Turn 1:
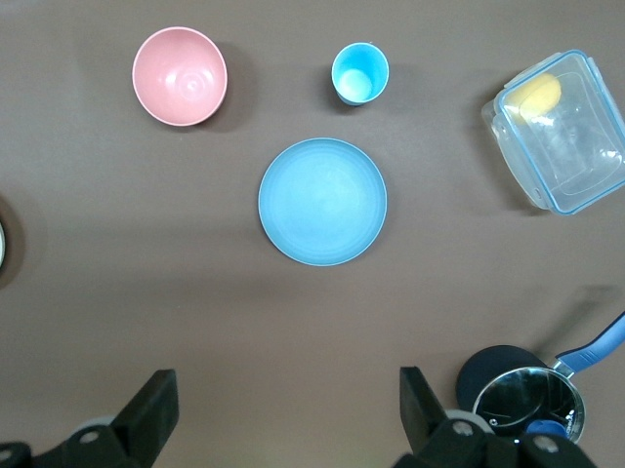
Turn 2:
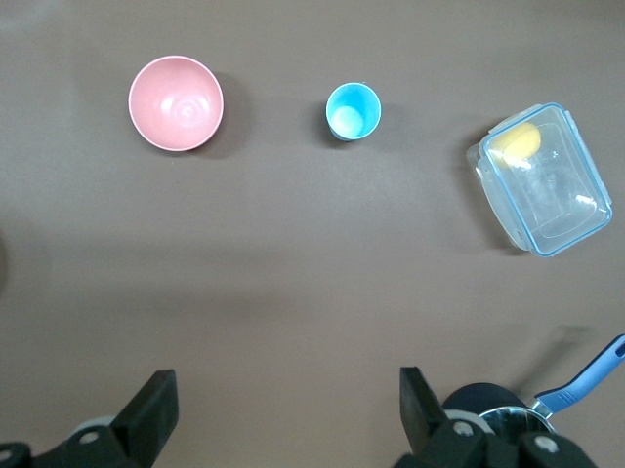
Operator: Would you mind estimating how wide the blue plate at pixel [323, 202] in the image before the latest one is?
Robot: 204 mm.
